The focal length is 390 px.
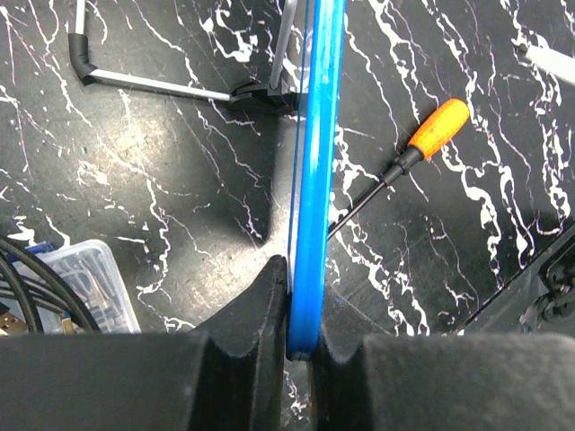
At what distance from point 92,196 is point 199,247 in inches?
3.07

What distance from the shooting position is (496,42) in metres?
0.38

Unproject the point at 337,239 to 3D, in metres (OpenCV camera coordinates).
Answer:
(0.042, 0.020, 0.322)

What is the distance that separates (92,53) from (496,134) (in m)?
0.36

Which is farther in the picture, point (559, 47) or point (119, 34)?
point (559, 47)

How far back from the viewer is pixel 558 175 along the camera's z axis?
421 mm

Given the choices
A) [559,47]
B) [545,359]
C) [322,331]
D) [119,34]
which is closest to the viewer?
[545,359]

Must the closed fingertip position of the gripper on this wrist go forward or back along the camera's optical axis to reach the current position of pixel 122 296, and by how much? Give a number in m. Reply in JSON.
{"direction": "forward", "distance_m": 0.081}

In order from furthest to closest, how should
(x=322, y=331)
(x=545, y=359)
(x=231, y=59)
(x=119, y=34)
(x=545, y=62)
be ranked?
(x=231, y=59), (x=119, y=34), (x=545, y=62), (x=322, y=331), (x=545, y=359)

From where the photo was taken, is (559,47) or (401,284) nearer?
(401,284)

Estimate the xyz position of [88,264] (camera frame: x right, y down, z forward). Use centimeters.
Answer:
(-11.2, 2.8, 22.1)

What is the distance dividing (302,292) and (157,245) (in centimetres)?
21.6

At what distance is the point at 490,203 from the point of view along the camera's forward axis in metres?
0.39

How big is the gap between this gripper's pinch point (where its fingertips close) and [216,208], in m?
0.15

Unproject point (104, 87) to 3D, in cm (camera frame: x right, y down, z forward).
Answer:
(-11.9, -8.4, 25.7)

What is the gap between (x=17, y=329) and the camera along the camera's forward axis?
183 mm

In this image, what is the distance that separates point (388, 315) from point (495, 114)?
0.750 ft

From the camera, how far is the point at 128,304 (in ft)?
0.76

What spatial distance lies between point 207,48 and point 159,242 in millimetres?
142

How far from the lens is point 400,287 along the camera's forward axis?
348 mm

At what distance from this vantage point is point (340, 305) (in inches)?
3.75

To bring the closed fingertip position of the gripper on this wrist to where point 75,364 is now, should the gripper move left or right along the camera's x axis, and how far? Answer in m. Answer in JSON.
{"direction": "left", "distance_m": 0.020}

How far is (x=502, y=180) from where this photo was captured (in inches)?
15.34

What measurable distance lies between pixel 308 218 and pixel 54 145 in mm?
234

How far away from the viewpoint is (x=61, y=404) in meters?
0.03

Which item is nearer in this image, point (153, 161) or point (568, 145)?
point (153, 161)

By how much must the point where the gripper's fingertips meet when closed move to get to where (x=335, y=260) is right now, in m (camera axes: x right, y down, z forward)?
(0.038, 0.019, 0.174)
